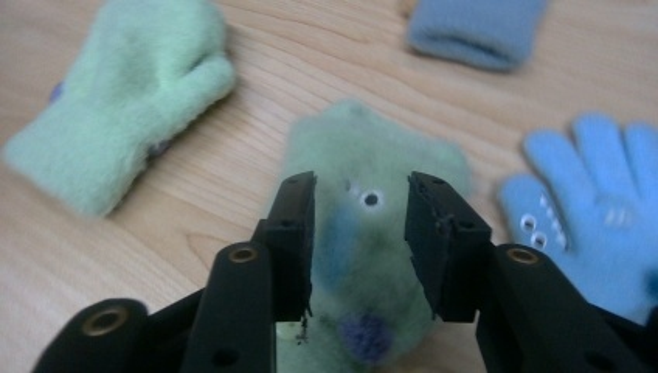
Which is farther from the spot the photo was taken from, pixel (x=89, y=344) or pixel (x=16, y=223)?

pixel (x=16, y=223)

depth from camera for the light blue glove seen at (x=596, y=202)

127 mm

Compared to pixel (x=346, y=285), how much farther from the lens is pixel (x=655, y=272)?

22 mm

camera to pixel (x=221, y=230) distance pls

139 mm

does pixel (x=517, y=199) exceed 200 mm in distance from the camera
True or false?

false

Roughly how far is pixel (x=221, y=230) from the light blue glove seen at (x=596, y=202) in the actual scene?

147 mm

